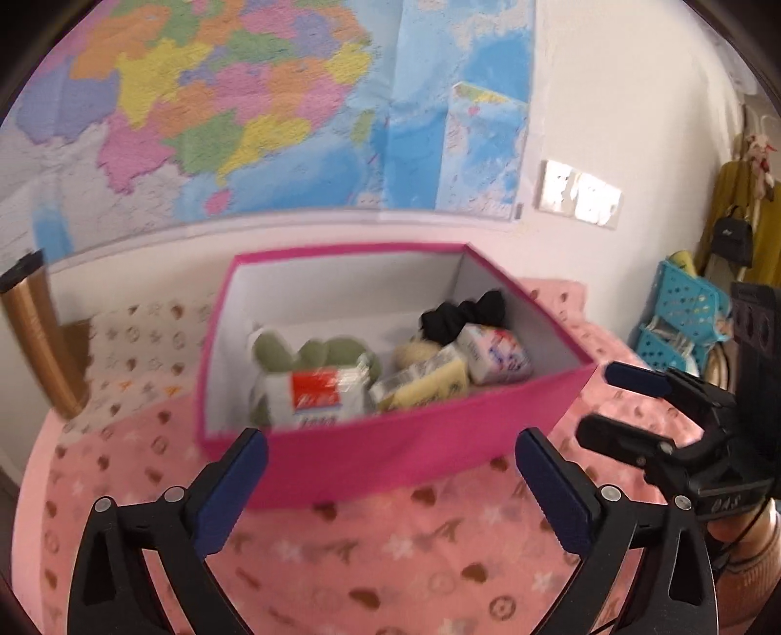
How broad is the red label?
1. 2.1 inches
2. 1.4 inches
2. 1.4 inches
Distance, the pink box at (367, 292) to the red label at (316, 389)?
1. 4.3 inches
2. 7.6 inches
2. 7.6 inches
